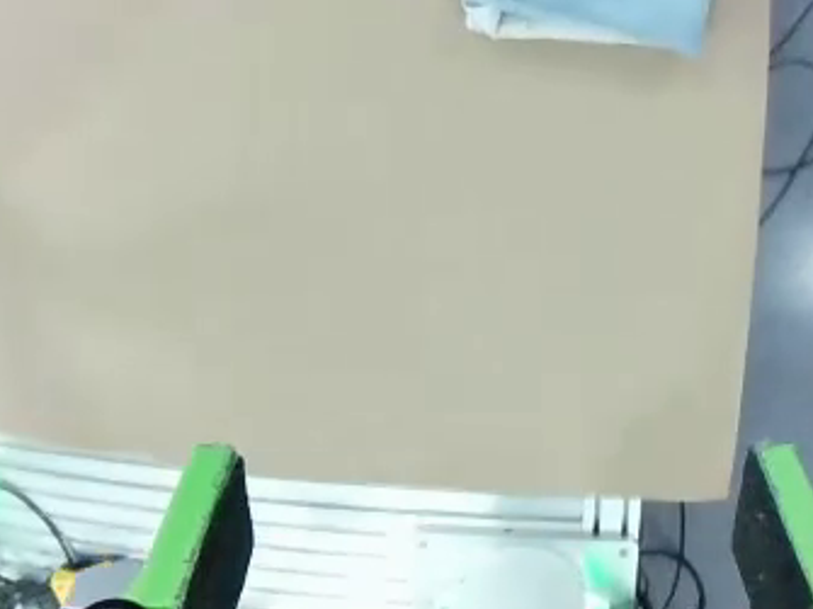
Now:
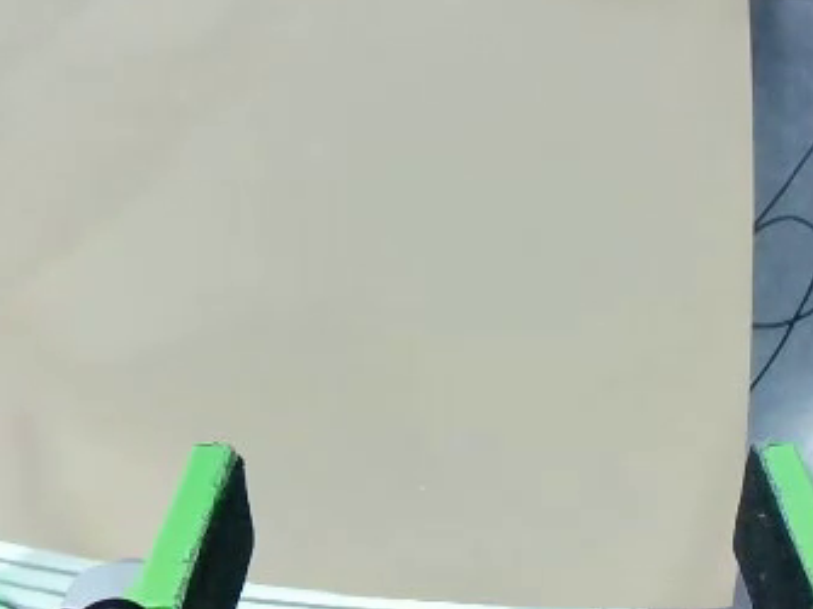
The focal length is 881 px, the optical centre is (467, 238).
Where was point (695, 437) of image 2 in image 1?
[697, 329]
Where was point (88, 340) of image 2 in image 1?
[70, 228]
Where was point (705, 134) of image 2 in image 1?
[718, 11]
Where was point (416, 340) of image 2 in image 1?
[408, 224]
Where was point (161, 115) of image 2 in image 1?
out of view
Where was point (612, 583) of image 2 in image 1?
[609, 471]
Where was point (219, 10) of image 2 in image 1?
out of view
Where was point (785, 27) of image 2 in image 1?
out of view
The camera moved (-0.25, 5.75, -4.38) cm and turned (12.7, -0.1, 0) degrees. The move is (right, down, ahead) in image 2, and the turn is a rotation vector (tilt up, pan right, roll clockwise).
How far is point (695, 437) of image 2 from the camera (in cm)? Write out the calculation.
Same point in image 1: (697, 329)
Lens distortion: too large to triangulate
Depth ~ 70.2 cm
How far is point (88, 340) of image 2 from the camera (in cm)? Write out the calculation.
Same point in image 1: (70, 228)
Lens distortion: too large to triangulate
Depth ~ 77.0 cm
